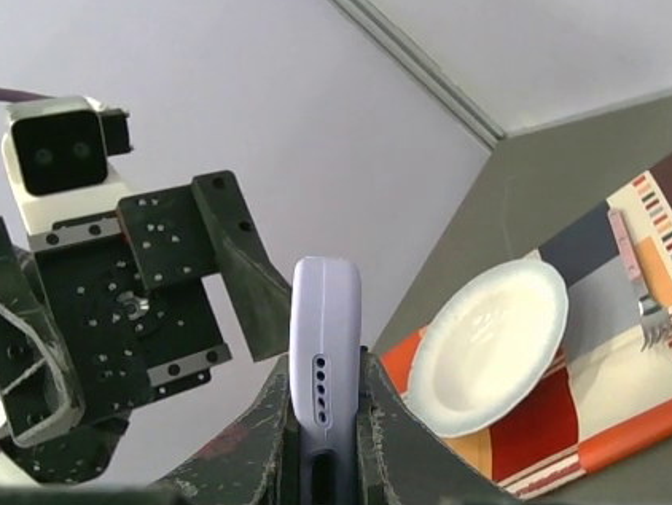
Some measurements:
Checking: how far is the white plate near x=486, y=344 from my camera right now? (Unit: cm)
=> around 65.8 centimetres
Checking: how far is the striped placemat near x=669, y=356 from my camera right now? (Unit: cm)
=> around 48.2 centimetres
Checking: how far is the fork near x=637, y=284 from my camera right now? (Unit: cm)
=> around 55.2 centimetres
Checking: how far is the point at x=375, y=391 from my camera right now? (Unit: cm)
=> around 11.5 centimetres
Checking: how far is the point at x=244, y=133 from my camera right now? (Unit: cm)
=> around 89.0 centimetres
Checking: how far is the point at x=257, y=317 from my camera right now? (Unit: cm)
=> around 28.2 centimetres
